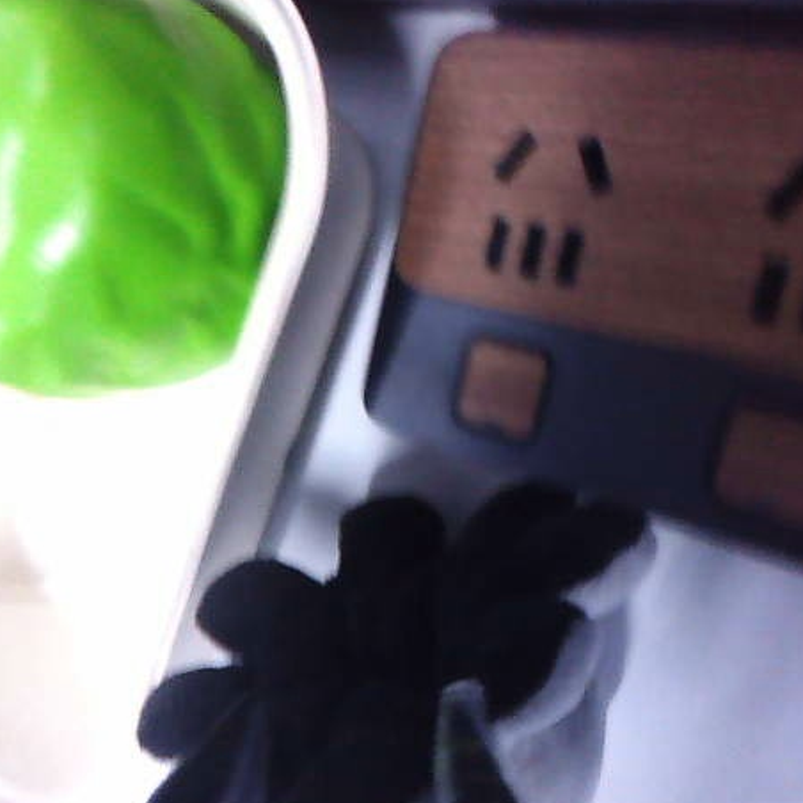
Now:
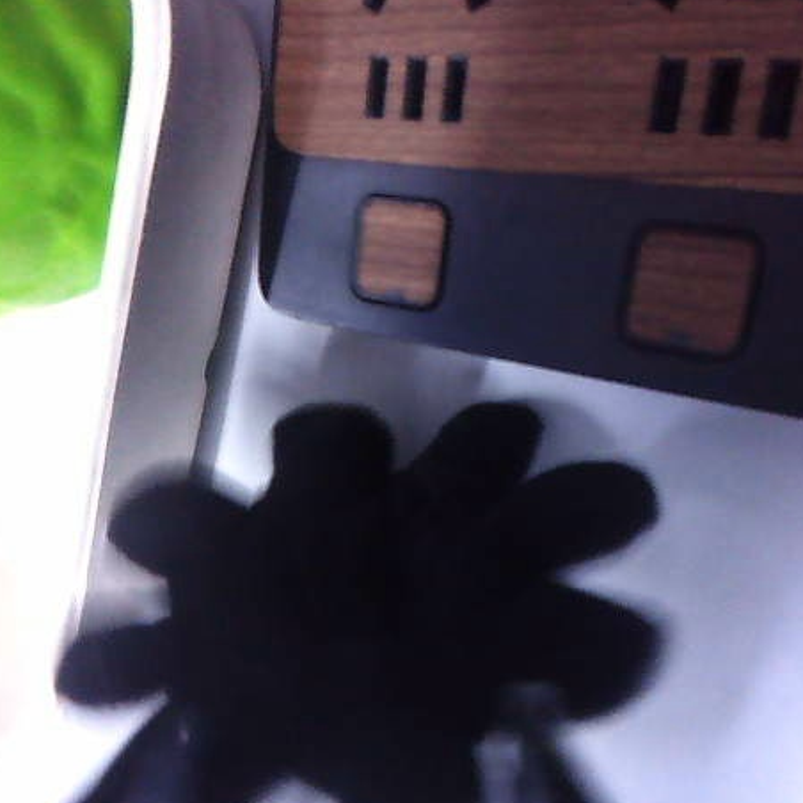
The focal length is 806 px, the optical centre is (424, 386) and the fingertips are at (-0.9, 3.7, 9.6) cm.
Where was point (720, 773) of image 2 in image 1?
out of view
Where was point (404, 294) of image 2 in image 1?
[501, 427]
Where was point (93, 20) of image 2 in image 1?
[249, 162]
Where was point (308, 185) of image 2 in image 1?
[421, 319]
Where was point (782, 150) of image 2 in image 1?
out of view
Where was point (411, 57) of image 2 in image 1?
[532, 226]
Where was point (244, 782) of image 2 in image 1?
out of view
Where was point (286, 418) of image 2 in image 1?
[356, 509]
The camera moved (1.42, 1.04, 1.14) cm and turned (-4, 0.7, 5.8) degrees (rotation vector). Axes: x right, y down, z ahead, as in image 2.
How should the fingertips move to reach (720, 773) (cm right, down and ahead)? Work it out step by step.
In image 1: out of view, so can't triangulate
Depth ≈ 14.4 cm
Right of the camera = (x - centre x) * depth / focal length = (720 - 424) * 14.4 / 806 = 5.3 cm
Down from the camera = (y - centre y) * depth / focal length = (773 - 386) * 14.4 / 806 = 6.9 cm
From the fingertips = (right, down, depth) - fingertips = (5.3, 6.9, 14.4) - (-0.9, 3.7, 9.6) = (6.2, 3.2, 4.8) cm
Between the fingers? no
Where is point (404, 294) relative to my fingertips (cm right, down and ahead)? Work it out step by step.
In image 1: (501, 427)
Lens distortion: small
Corrected for the turn = (501, 427) rotated by (4, -0.7, -5.8) degrees = (492, 363)
Disparity in x = 492 - 404 = 88 px
Pixels from centre = 492 - 424 = 68 px
Depth = (focal length * move right - pixels from centre * move ahead) / disparity = (806 * 1.42 - 68 * 1.14) / 88 = (1144.52 - 77.52) / 88 = 1067 / 88 = 12.1 cm
Right of the camera = (x - centre x) * depth / focal length = (404 - 424) * 12.1 / 806 = -0.3 cm
Down from the camera = (y - centre y) * depth / focal length = (294 - 386) * 12.1 / 806 = -1.4 cm
From the fingertips = (right, down, depth) - fingertips = (-0.3, -1.4, 12.1) - (-0.9, 3.7, 9.6) = (0.6, -5.1, 2.5) cm
Between the fingers? no
